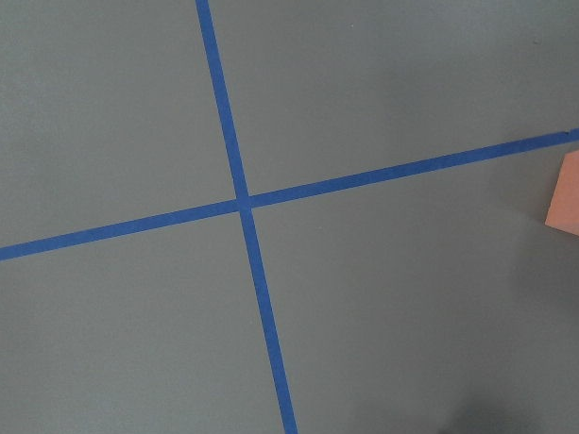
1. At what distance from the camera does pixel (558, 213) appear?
Approx. 34.0cm.
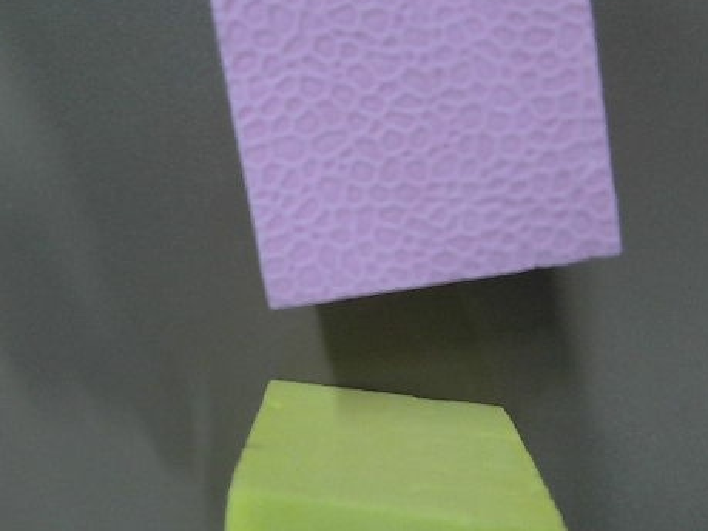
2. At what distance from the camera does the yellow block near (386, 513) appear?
Approx. 13.1cm.
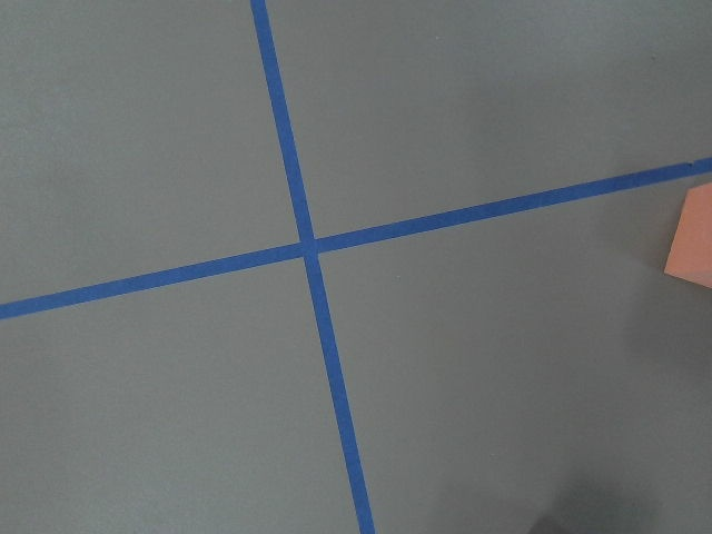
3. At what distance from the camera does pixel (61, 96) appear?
Approx. 35.1cm.
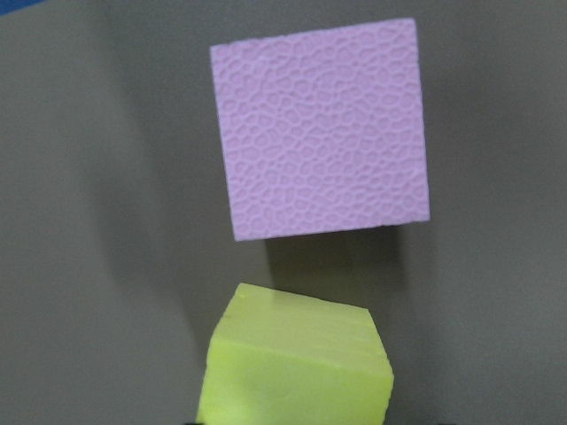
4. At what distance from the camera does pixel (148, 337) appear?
Approx. 20.5cm.
